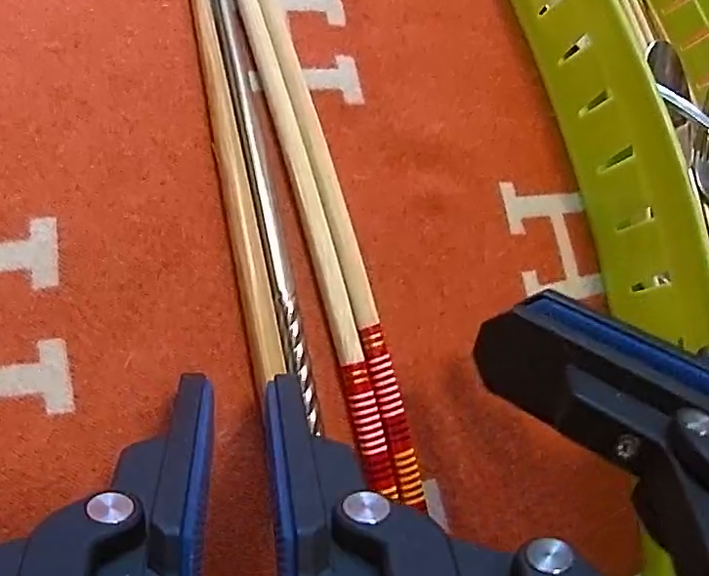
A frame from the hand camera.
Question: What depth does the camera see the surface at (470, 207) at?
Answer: approximately 176 mm

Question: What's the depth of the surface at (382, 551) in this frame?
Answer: approximately 77 mm

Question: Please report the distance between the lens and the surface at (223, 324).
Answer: approximately 138 mm

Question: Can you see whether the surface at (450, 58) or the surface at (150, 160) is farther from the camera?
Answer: the surface at (450, 58)

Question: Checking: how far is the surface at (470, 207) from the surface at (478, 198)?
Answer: approximately 5 mm

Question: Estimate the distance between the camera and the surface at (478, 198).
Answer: approximately 178 mm

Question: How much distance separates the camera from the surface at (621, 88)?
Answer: approximately 169 mm

